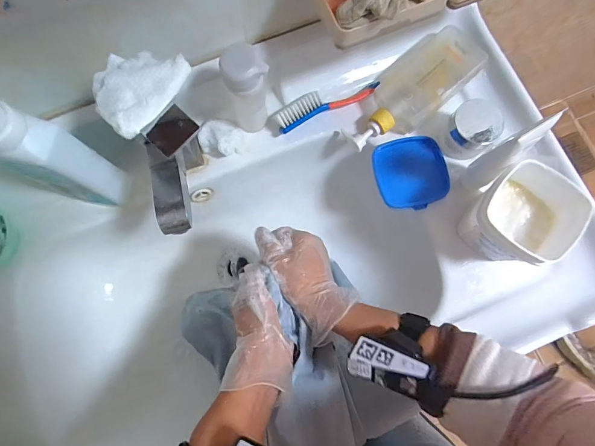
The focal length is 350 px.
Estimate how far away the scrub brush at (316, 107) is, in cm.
47.4
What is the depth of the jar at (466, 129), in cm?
46.4
